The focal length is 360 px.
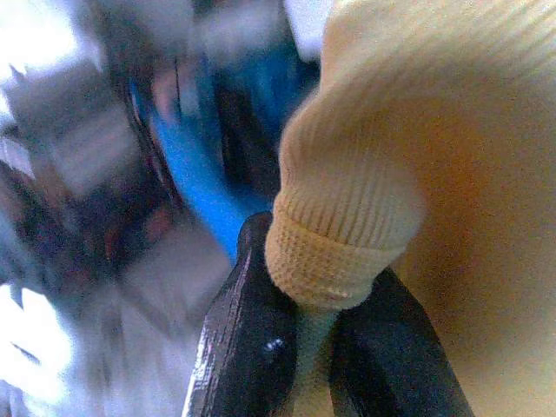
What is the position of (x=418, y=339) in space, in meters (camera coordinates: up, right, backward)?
(-0.022, 0.023, -0.058)

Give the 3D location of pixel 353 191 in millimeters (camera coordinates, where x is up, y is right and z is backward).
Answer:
(3, 11, -55)

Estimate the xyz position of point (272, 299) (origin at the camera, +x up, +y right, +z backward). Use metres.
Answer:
(-0.016, -0.001, -0.060)

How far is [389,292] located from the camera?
2.48 inches

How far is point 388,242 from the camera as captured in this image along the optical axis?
56 millimetres

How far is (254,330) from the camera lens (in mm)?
56

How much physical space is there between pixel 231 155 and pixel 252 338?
0.890 metres

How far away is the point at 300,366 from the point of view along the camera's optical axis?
0.219ft

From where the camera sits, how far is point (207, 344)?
0.058 metres

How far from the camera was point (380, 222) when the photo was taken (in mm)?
55

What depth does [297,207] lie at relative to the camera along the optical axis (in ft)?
0.187

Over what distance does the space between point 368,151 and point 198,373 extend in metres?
0.044

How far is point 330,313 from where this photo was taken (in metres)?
0.061

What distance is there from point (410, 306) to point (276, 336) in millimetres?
25

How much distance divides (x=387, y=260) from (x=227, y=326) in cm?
2.9

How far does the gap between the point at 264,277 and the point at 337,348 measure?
1.9cm

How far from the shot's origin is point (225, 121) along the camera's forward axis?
2.947 ft
